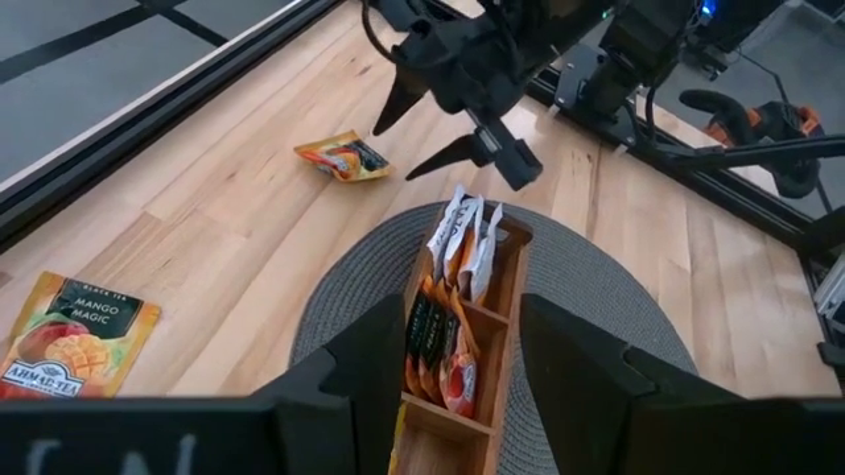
<question>A list of the two items meant to run from left to right was accidentally written right to left. Which item heads that mistaken list, the yellow tea sachet at (341, 156) or the orange-red ahmad tea sachet at (83, 325)?</question>
<answer>The yellow tea sachet.</answer>
<question>In the camera's view, which way would the orange-red ahmad tea sachet at (83, 325) need to slide to line up with the yellow tea sachet at (341, 156): left or right?</question>
<answer>Right.</answer>
<question>To focus on the orange-red ahmad tea sachet at (83, 325) instead of the yellow tea sachet at (341, 156), should a photographer set the lens farther or nearer?</question>
<answer>Nearer.</answer>
<question>If this were one lens of a stereo pair, which would show the larger disparity between left and right images: the yellow tea sachet at (341, 156) or the orange-red ahmad tea sachet at (83, 325)?</question>
<answer>The orange-red ahmad tea sachet.</answer>
